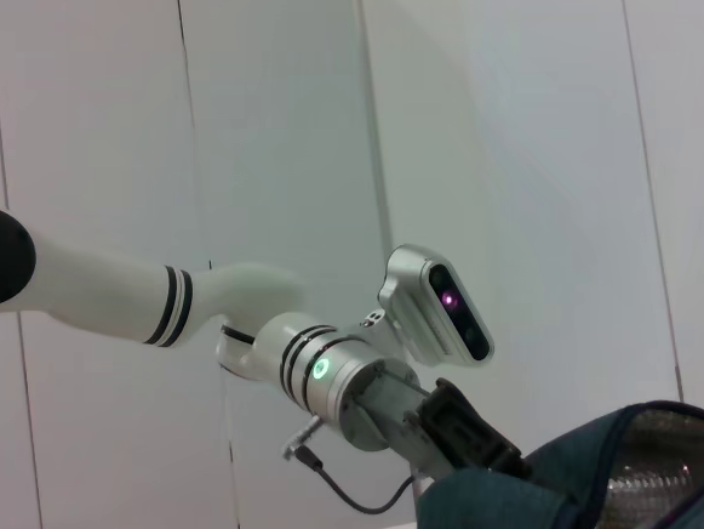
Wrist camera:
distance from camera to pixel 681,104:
0.72 m
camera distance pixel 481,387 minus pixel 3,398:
-0.25 m
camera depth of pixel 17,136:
1.44 m
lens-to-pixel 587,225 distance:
0.88 m
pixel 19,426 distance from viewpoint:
1.45 m
